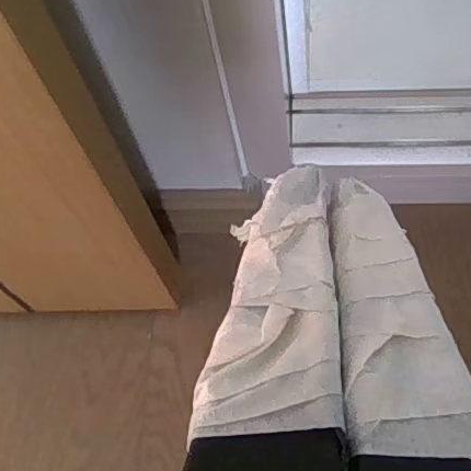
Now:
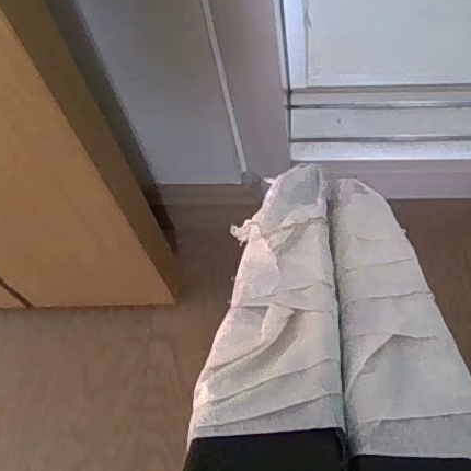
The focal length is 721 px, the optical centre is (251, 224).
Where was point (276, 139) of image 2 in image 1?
[277, 144]
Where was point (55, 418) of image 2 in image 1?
[56, 423]
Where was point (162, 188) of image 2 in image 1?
[163, 193]
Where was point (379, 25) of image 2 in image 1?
[380, 30]
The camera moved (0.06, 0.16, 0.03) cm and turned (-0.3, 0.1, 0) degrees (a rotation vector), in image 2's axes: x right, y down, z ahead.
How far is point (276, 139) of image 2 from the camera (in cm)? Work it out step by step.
Same point in image 1: (277, 144)
Lens distortion: small
With the camera's turn undone = (277, 144) rotated by (0.3, -0.1, 0) degrees = (276, 140)
Parallax in y = 140 − 139 = 1 px, too small to triangulate
Depth by eye ≈ 67.7 cm
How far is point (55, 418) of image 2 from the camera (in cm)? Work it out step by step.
Same point in image 1: (56, 423)
Lens distortion: small
With the camera's turn undone = (56, 423) rotated by (0.3, -0.1, 0) degrees = (55, 419)
Parallax in y = 419 − 418 = 1 px, too small to triangulate
Depth by eye ≈ 69.1 cm
